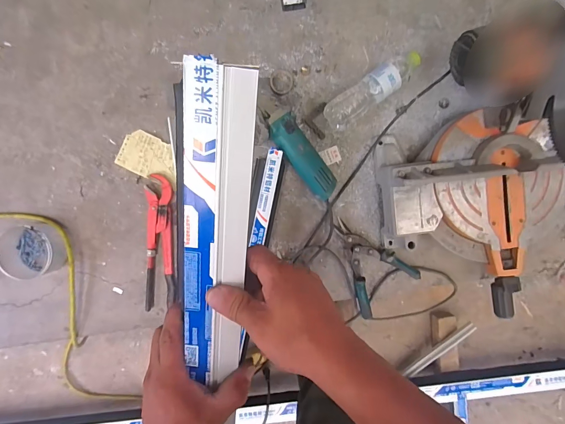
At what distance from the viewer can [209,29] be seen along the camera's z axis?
67.7 cm

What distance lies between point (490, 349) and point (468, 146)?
730 millimetres

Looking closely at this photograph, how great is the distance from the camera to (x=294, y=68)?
691 mm

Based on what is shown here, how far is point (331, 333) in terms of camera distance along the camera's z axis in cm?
25.2

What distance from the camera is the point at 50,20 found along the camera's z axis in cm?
66.2

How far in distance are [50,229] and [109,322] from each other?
9.39 inches

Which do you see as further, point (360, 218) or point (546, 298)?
point (546, 298)

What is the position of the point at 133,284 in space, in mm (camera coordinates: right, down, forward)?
(-334, 162, 726)

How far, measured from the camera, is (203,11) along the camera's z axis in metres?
0.67

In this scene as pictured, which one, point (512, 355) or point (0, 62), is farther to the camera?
point (512, 355)

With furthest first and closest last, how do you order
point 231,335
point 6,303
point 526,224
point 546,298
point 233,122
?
point 546,298 > point 6,303 > point 526,224 > point 231,335 > point 233,122

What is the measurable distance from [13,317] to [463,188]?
1.00 m

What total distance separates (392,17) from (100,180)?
715mm

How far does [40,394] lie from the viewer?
3.368 ft

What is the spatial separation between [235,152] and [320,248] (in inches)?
19.66

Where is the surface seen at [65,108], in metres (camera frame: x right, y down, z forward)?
(-0.456, -0.216, 0.680)

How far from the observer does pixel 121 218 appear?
71.0cm

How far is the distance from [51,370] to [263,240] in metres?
0.87

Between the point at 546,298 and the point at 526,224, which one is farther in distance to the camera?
the point at 546,298

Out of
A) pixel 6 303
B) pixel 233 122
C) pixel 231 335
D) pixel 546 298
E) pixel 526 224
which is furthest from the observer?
pixel 546 298

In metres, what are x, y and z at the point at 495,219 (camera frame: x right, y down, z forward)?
(0.427, 0.015, 0.649)

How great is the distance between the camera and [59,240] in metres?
0.69

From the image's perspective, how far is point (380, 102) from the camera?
0.69 meters
